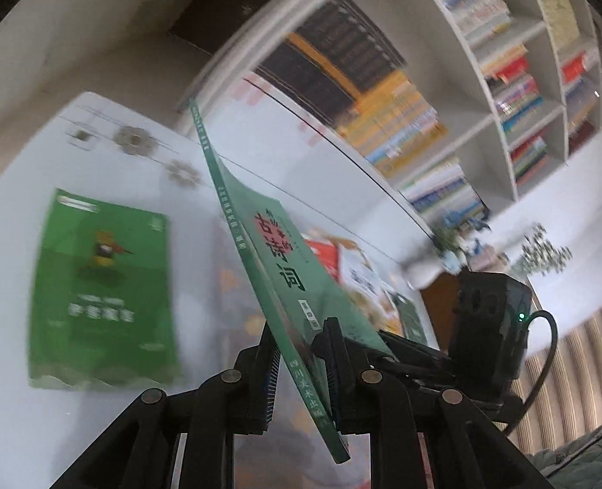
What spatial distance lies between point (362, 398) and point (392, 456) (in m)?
0.027

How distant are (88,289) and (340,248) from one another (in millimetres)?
514

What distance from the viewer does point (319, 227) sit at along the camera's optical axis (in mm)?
667

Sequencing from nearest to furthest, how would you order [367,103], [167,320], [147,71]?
[167,320], [367,103], [147,71]

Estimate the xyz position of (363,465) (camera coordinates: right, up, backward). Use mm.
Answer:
(101, -354, -307)

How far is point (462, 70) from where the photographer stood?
1.509ft

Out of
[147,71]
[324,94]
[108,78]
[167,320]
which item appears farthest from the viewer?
[147,71]

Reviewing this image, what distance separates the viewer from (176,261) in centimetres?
31.6

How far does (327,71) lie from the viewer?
1.390 ft

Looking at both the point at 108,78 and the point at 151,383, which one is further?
the point at 108,78

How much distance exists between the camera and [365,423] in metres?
0.063

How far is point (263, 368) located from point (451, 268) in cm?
93.8

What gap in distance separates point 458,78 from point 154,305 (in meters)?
0.829

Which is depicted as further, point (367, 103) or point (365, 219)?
point (365, 219)

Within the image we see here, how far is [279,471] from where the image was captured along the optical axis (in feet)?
0.736

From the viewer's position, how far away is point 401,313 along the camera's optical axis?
67.7cm

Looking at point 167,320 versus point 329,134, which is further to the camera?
point 329,134

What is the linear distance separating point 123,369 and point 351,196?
626mm

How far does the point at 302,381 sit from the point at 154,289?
24.4 cm

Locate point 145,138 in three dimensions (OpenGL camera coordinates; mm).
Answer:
(-277, 194, -388)

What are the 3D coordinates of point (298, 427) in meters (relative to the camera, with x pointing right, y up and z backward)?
(-0.004, -0.237, -0.284)

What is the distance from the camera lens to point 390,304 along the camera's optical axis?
0.661 m

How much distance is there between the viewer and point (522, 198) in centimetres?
76.0
